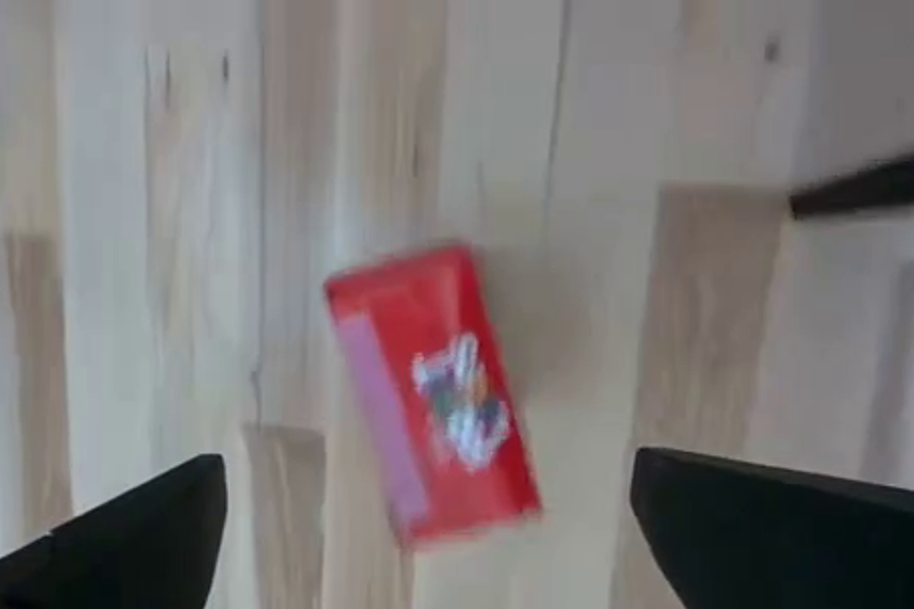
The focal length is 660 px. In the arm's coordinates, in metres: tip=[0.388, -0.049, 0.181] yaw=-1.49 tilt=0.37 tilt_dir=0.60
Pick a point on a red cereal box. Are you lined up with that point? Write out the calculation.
Red cereal box: at (434, 394)
Spot straight below the gripper: (453, 429)
Gap right in the image ≈ -0.005 m
Gap up in the image ≈ 0.010 m
Image right, in the arm's axes = (cos(yaw), sin(yaw)) = (cos(-1.49), sin(-1.49)) = (0.081, -0.997)
Image up, in the arm's axes = (-sin(yaw), cos(yaw)) = (0.997, 0.081)
Move = gap right · image right + gap up · image up = -0.005 · (0.081, -0.997) + 0.010 · (0.997, 0.081) = (0.010, 0.006) m
Target = tip + move = (0.388, -0.049) + (0.010, 0.006) = (0.398, -0.043) m
Distance to move = √(0.010² + 0.006²) = 0.012 m
Lined up (within 0.02 m)? 0.012 < 0.02, so yes
